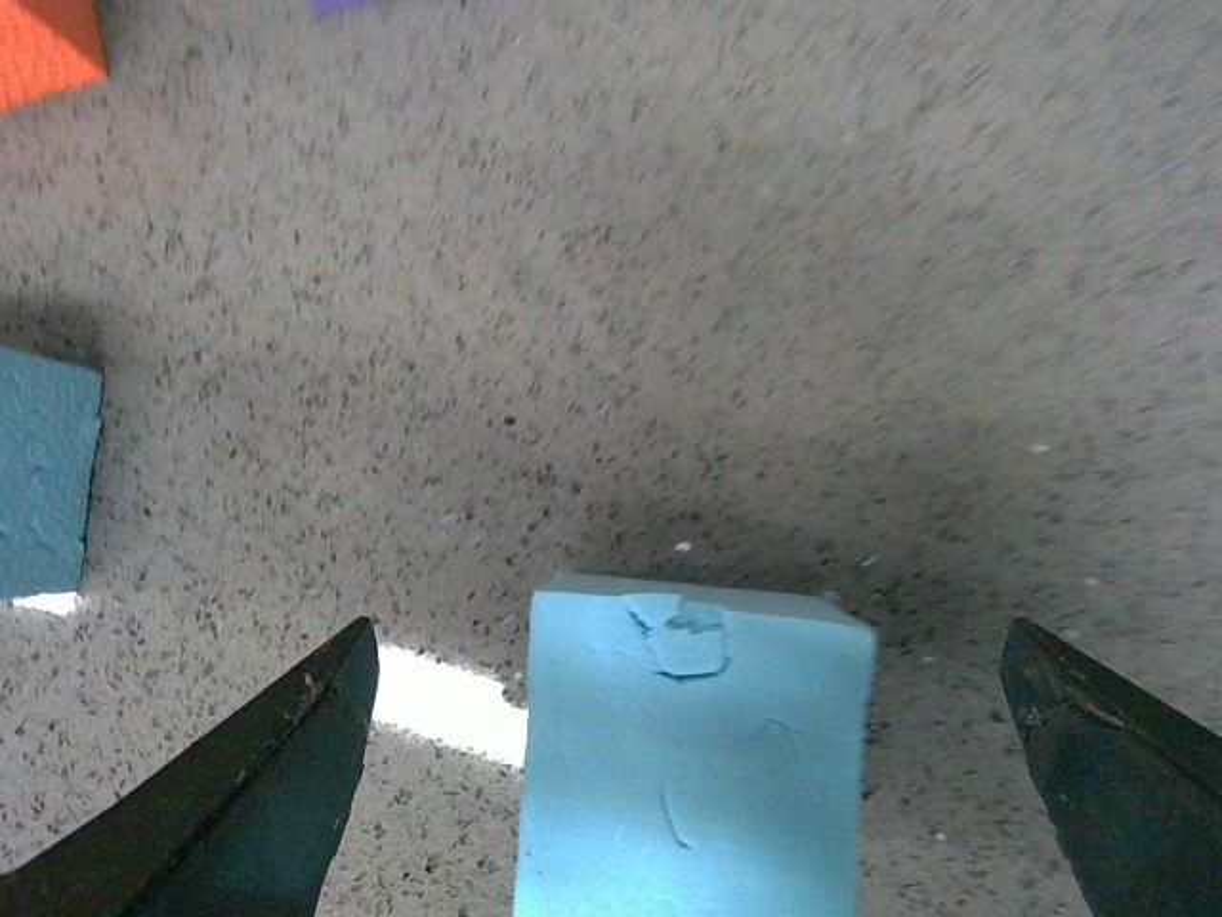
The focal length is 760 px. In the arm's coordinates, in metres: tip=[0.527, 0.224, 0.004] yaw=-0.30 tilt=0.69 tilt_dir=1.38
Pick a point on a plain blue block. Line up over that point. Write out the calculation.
Plain blue block: pixel (697, 740)
Going straight down, the gripper lands at: (672, 629)
Offset right in the picture ≈ 0.004 m
Offset up in the picture ≈ -0.017 m
Picture right, in the arm's axes = (cos(yaw), sin(yaw)) = (cos(-0.30), sin(-0.30)) = (0.955, -0.296)
Picture up, in the arm's axes = (-sin(yaw), cos(yaw)) = (0.296, 0.955)
Move = offset right * picture right + offset up * picture up = 0.004 * (0.955, -0.296) + (-0.017) * (0.296, 0.955) = (-0.001, -0.017) m
Goal = tip + move = (0.527, 0.224) + (-0.001, -0.017) = (0.526, 0.207) m
Length of the move = sqrt((-0.001)^2 + (-0.017)^2) = 0.017 m
Lined up before the move (within 0.02 m)? 0.017 < 0.02, so yes
